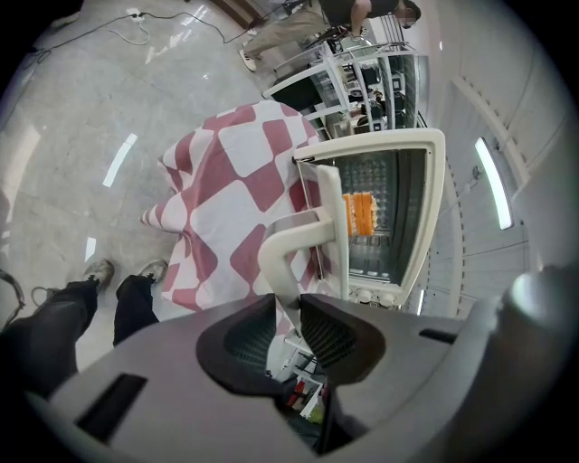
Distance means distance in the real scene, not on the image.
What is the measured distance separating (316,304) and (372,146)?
223mm

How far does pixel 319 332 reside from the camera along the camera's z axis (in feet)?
0.284

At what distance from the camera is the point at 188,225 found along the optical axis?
0.433 ft

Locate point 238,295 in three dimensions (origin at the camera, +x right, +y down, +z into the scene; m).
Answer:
(-0.071, 0.096, 0.179)

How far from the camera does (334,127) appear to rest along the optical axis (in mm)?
1776

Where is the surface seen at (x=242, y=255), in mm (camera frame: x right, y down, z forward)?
(-64, 38, 186)

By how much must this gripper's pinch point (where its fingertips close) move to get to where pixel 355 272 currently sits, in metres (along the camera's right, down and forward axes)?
(0.189, 0.075, 0.254)

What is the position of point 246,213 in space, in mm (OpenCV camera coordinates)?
(-59, -21, 188)

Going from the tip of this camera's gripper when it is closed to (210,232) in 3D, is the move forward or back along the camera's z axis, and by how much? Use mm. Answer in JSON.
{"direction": "forward", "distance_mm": 35}

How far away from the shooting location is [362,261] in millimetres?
387

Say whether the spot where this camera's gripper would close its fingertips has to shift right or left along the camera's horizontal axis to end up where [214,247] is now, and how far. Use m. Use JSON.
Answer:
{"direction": "left", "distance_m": 0.095}

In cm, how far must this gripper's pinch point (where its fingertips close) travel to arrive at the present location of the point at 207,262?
10.8

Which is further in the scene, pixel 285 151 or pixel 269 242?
pixel 285 151

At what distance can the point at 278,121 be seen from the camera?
22.8 centimetres

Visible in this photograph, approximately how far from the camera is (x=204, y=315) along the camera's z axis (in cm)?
6.4

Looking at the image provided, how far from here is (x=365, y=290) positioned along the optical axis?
0.331 m

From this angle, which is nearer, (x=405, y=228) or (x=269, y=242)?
(x=269, y=242)

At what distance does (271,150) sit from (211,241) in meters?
0.183

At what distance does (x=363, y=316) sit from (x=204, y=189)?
0.594ft

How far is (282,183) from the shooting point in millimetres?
254

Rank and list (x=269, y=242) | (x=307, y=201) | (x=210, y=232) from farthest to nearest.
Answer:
(x=307, y=201) > (x=210, y=232) > (x=269, y=242)

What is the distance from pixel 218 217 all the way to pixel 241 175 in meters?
0.066

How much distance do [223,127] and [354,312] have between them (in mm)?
233

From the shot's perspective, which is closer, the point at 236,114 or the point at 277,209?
the point at 236,114

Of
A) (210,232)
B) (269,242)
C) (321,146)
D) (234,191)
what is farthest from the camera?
(321,146)

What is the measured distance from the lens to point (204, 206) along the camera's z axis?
5.40 inches

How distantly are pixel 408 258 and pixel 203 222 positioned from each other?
380 mm
